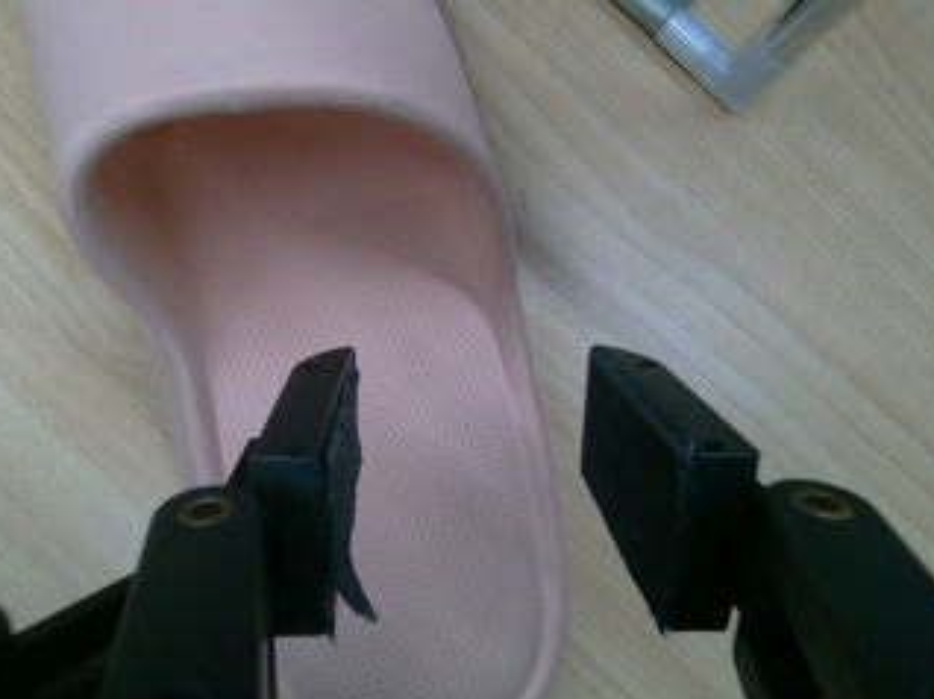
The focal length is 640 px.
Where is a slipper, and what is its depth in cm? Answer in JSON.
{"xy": [283, 198], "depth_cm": 16.3}
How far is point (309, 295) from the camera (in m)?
0.16
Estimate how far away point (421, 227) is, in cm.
16.2
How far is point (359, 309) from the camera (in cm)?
15.6
